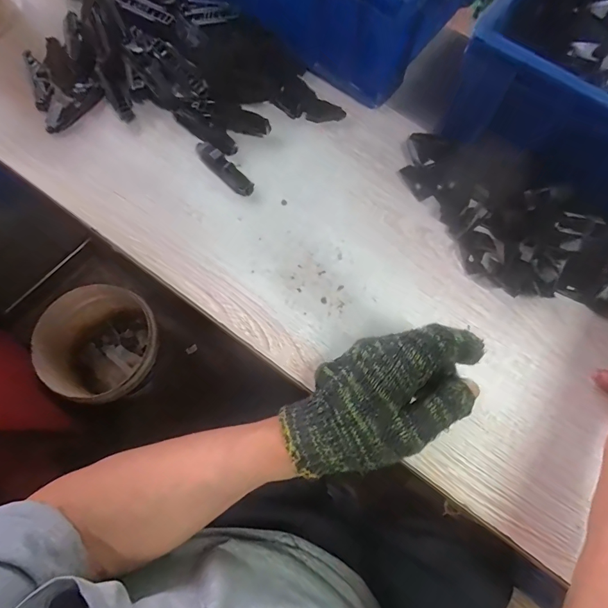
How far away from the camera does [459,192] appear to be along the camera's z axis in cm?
40.3

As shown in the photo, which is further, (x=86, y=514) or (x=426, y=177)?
(x=426, y=177)

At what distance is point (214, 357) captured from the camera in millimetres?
1201

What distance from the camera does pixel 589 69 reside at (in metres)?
0.34

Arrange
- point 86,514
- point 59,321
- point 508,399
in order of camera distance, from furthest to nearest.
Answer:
point 59,321, point 508,399, point 86,514

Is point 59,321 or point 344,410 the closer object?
point 344,410

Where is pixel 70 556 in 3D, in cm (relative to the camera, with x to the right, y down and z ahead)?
(-16.6, 17.9, 27.8)

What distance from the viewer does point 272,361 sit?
357mm

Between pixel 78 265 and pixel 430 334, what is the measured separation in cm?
118.9

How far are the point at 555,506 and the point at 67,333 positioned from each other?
39.55 inches

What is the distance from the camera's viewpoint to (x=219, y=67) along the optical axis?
16.73 inches

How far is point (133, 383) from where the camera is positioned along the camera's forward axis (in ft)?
2.82

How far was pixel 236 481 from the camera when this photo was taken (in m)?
0.31

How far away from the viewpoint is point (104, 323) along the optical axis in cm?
101.5

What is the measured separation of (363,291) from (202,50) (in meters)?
0.31

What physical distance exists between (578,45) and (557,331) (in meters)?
0.26

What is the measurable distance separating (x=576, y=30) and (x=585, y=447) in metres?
0.37

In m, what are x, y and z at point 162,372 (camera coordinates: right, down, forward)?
(-0.414, 0.200, 1.148)

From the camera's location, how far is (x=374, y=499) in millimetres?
596

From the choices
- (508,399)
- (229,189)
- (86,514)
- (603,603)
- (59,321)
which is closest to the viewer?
(603,603)

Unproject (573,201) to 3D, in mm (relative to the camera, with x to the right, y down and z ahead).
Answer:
(251, -96, 364)

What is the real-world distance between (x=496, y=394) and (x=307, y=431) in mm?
182
